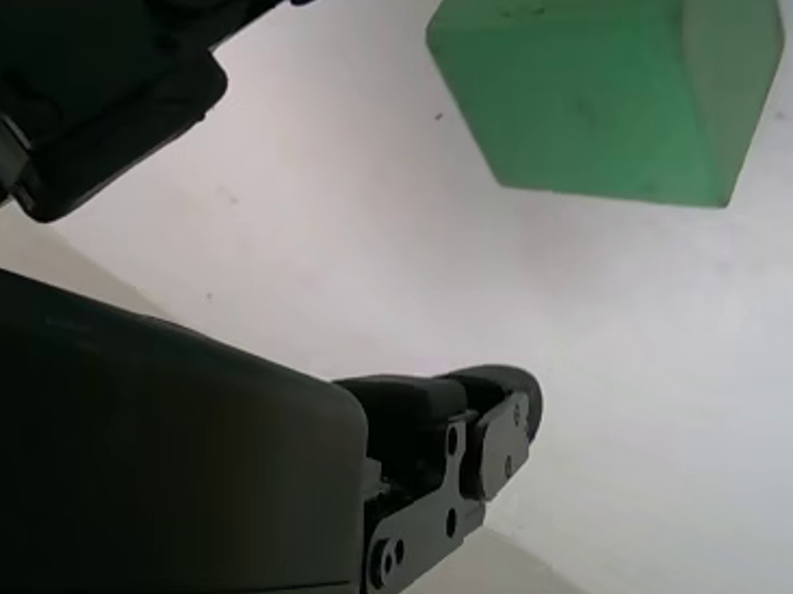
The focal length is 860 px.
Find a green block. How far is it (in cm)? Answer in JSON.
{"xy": [605, 57], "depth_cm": 14.8}
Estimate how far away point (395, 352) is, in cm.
46.1
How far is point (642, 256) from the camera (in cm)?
27.1
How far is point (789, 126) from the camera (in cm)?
19.9
